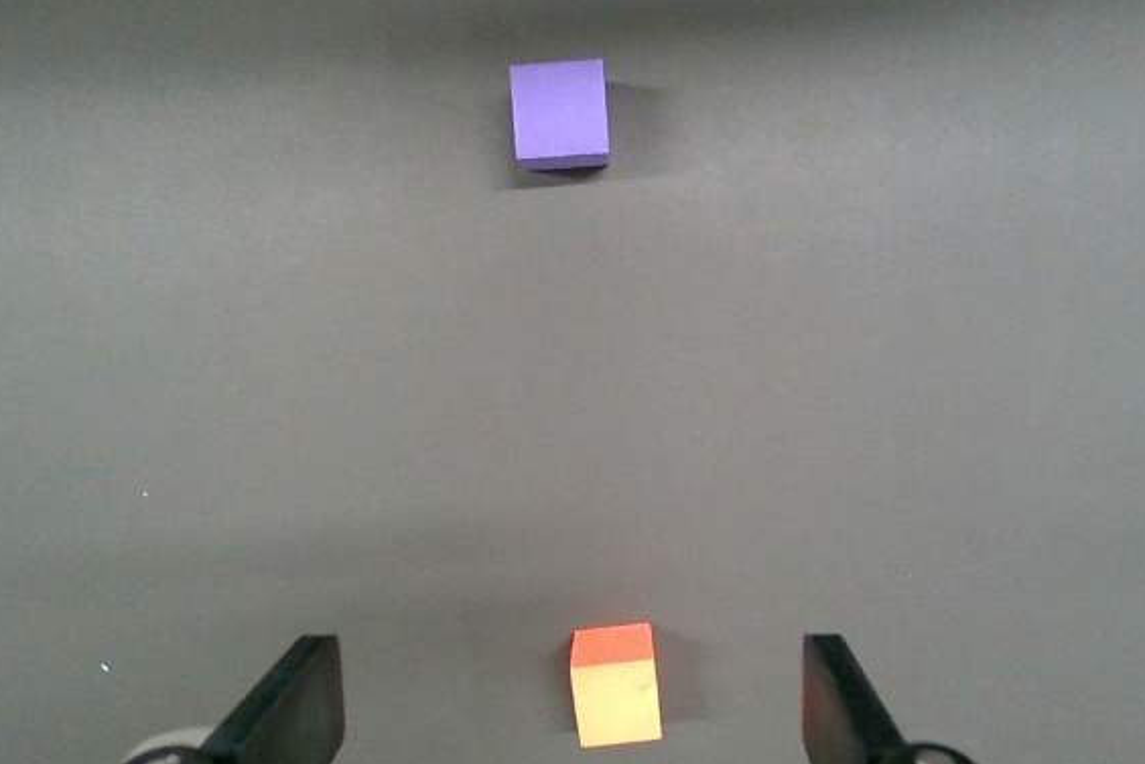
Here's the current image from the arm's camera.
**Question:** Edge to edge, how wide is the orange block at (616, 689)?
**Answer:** approx. 6.3 centimetres

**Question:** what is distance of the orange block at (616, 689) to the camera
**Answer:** approx. 56.6 centimetres

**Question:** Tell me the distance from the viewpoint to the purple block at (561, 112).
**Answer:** approx. 51.1 centimetres

